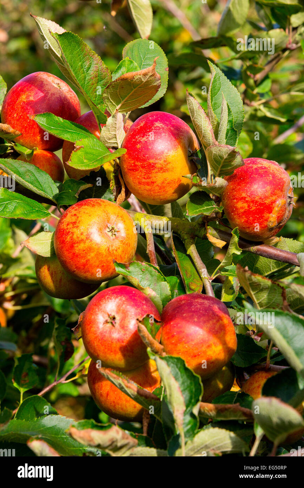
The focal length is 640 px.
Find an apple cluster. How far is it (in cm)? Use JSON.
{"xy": [176, 335], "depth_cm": 44.5}
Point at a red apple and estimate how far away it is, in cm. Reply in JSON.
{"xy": [158, 157], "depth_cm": 49.8}
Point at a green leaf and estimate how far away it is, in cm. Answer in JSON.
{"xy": [87, 71], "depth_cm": 50.2}
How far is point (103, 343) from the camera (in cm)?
44.4
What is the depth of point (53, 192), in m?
0.530
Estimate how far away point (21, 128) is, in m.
0.541
